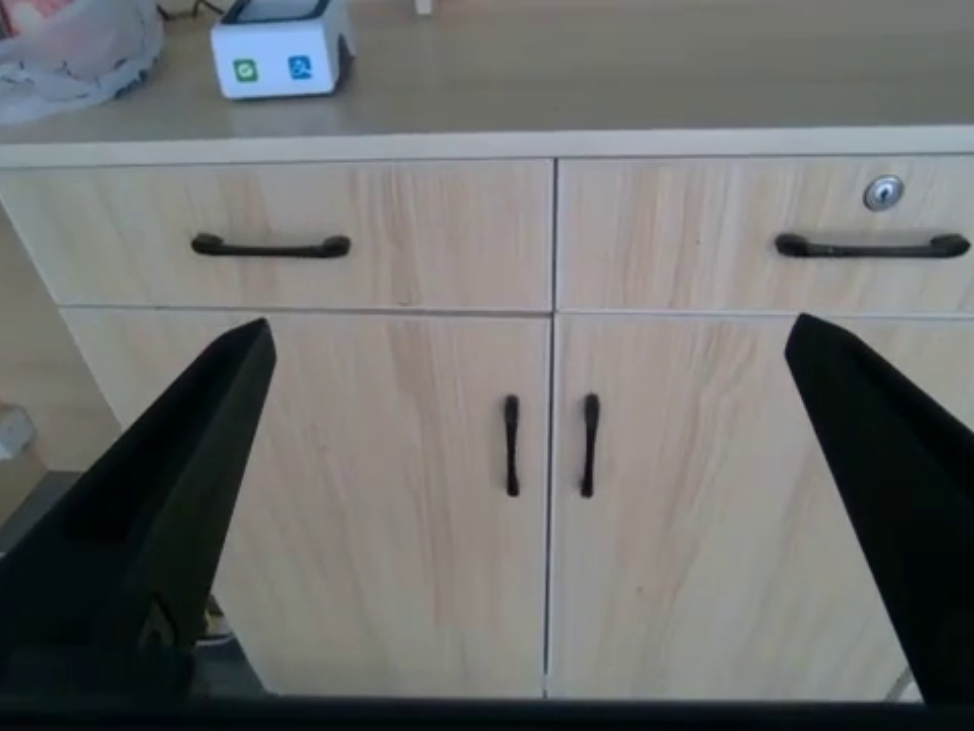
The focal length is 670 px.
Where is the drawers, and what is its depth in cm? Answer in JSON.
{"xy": [272, 232], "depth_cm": 48.1}
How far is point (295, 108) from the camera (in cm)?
49.1
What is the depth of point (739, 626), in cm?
79.9
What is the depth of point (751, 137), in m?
0.418
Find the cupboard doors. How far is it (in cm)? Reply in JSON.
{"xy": [692, 488], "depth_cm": 63.3}
